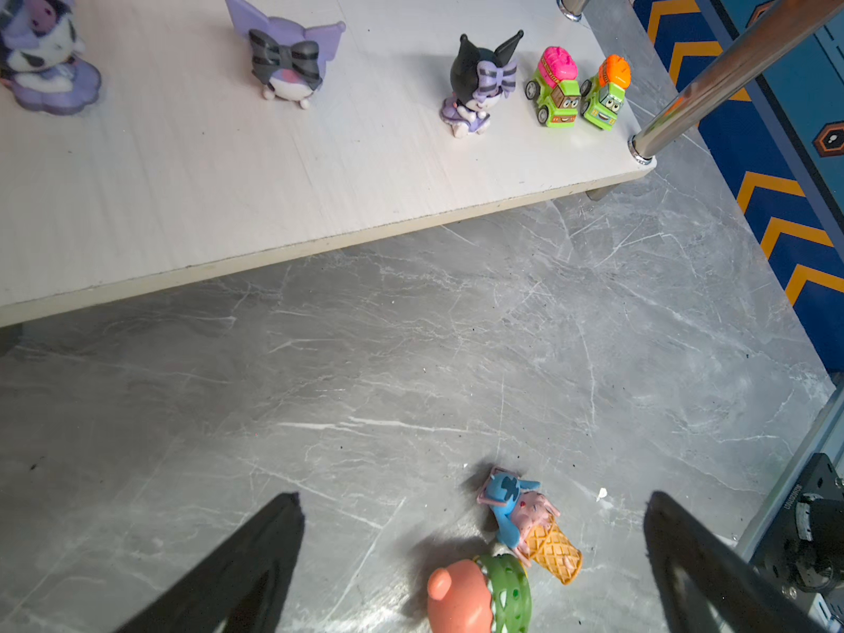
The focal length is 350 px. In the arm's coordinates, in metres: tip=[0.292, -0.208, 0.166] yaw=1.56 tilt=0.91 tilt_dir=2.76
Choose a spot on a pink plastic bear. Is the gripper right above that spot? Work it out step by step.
Pink plastic bear: at (461, 597)
Spot straight below the gripper: (367, 480)
Error right in the picture ≈ 0.051 m
Error up in the picture ≈ -0.055 m
Picture right, in the arm's axes = (cos(yaw), sin(yaw)) = (cos(1.56), sin(1.56)) = (0.011, 1.000)
Picture up, in the arm's axes = (-sin(yaw), cos(yaw)) = (-1.000, 0.011)
Move = error right · picture right + error up · picture up = 0.051 · (0.011, 1.000) + (-0.055) · (-1.000, 0.011) = (0.056, 0.050) m
Goal = tip + move = (0.292, -0.208) + (0.056, 0.050) = (0.348, -0.158) m
Distance to move = √(0.056² + 0.050²) = 0.075 m
Lined up (within 0.02 m)? 0.075 ≥ 0.02, so no
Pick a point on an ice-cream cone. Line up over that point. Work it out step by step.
Ice-cream cone: at (523, 520)
Spot straight below the gripper: (367, 480)
Error right in the picture ≈ 0.095 m
Error up in the picture ≈ -0.024 m
Picture right, in the arm's axes = (cos(yaw), sin(yaw)) = (cos(1.56), sin(1.56)) = (0.011, 1.000)
Picture up, in the arm's axes = (-sin(yaw), cos(yaw)) = (-1.000, 0.011)
Move = error right · picture right + error up · picture up = 0.095 · (0.011, 1.000) + (-0.024) · (-1.000, 0.011) = (0.025, 0.095) m
Goal = tip + move = (0.292, -0.208) + (0.025, 0.095) = (0.317, -0.113) m
Distance to move = √(0.025² + 0.095²) = 0.098 m
Lined up before moving (within 0.02 m)? 0.098 ≥ 0.02, so no
